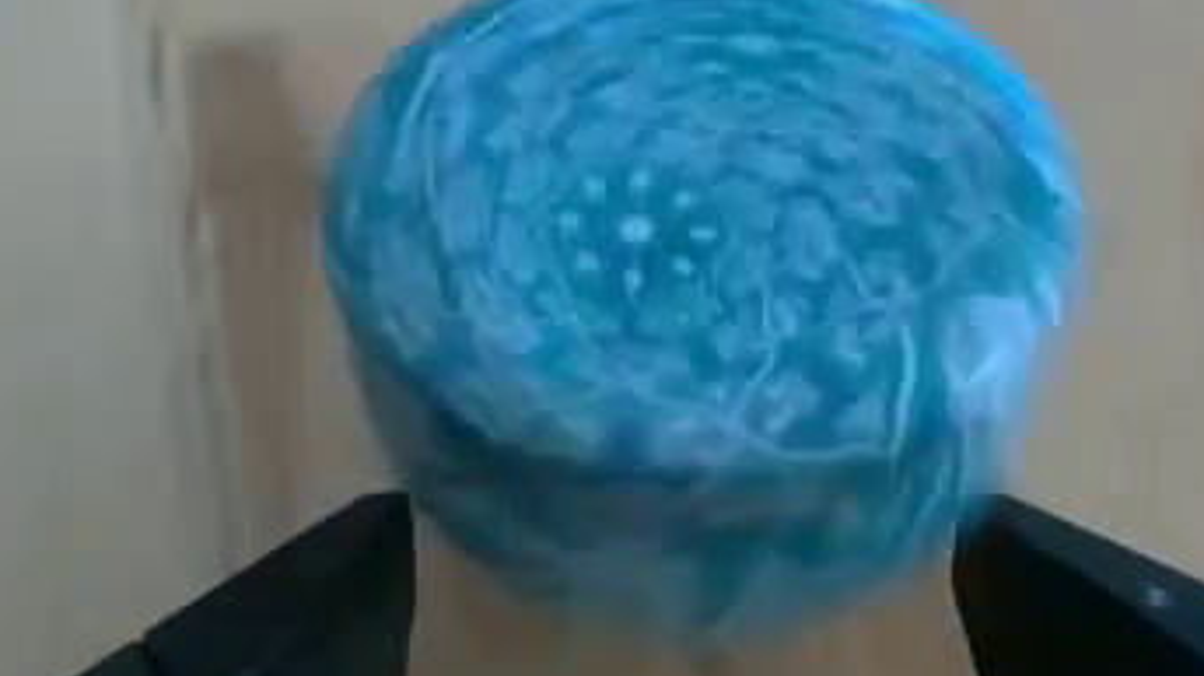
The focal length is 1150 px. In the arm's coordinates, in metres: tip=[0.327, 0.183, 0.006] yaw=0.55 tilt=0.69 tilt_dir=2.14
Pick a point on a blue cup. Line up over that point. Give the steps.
Blue cup: pixel (701, 288)
Going straight down, the gripper lands at: (709, 541)
Gap right in the picture ≈ -0.002 m
Gap up in the picture ≈ 0.014 m
Picture right, in the arm's axes = (cos(yaw), sin(yaw)) = (cos(0.55), sin(0.55)) = (0.853, 0.523)
Picture up, in the arm's axes = (-sin(yaw), cos(yaw)) = (-0.523, 0.853)
Move = gap right × picture right + gap up × picture up = -0.002 × (0.853, 0.523) + 0.014 × (-0.523, 0.853) = (-0.009, 0.011) m
Goal = tip + move = (0.327, 0.183) + (-0.009, 0.011) = (0.318, 0.194) m
Length of the move = √((-0.009)² + 0.011²) = 0.014 m
Already lined up (within 0.02 m)? 0.014 < 0.02, so yes
